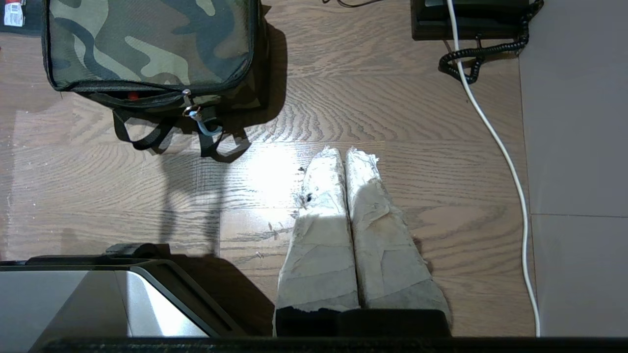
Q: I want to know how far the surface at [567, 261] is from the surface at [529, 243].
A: 8.6 cm.
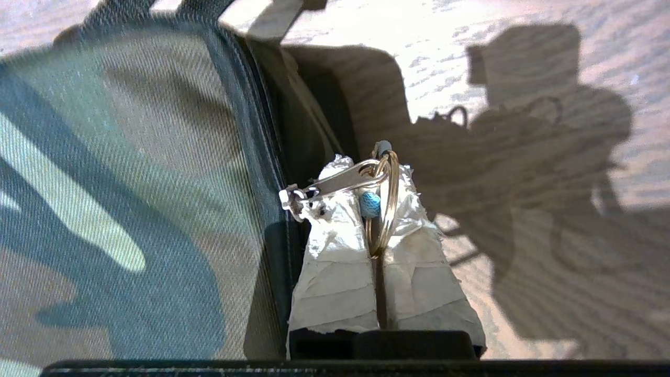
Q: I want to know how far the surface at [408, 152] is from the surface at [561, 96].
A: 10.2 cm.
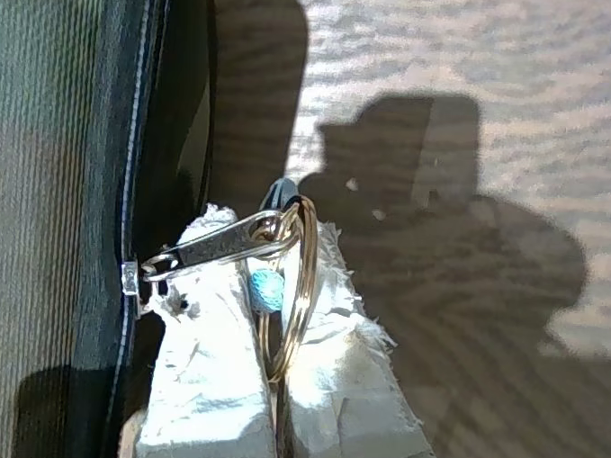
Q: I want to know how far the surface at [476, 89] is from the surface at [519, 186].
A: 4.5 cm.
